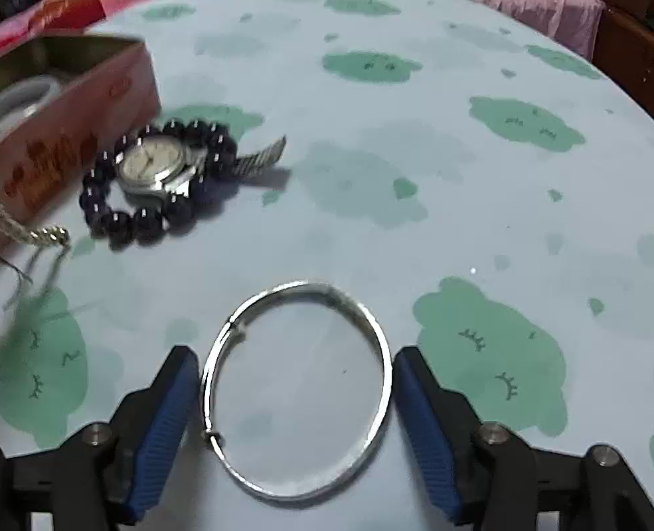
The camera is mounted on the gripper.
Not the pixel distance, the real one: how far is point (358, 324) from point (157, 494)?
Answer:
0.085 metres.
Can you tell how far point (77, 413) is from the camera?
Answer:
0.112 metres.
camera to point (157, 494) distance pls
Answer:
0.072 metres.
camera distance: point (358, 324) less than point (575, 197)?
Answer:
Yes.
